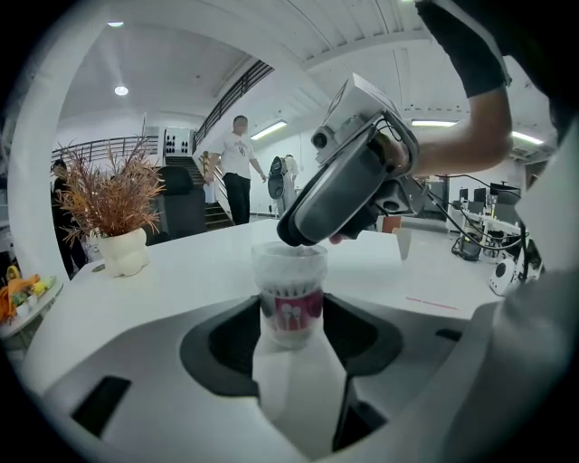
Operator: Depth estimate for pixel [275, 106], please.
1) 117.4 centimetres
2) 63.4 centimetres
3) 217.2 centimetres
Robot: 3
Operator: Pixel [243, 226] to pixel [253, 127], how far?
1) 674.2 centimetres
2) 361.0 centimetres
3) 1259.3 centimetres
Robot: 2
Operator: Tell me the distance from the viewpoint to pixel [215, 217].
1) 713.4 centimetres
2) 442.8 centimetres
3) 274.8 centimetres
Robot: 3
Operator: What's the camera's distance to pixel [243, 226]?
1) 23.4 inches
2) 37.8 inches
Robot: 1
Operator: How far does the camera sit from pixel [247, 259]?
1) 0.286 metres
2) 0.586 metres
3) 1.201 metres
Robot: 1
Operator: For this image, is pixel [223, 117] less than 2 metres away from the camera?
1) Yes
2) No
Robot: 2
